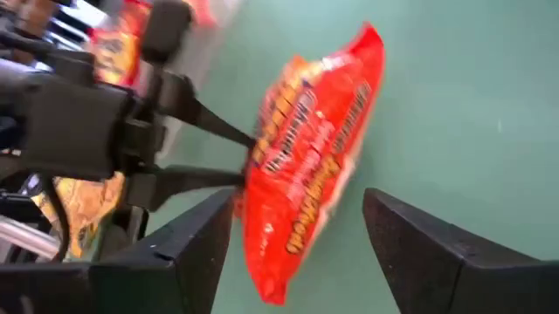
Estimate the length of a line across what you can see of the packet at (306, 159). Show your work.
Real size: about 5.9 cm
Endpoints: (256, 144), (351, 174)
Size in the image = sqrt((351 - 256)^2 + (174 - 144)^2) = 100 px
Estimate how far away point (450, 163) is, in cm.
16.6
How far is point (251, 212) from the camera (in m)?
0.17
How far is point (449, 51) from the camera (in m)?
0.18
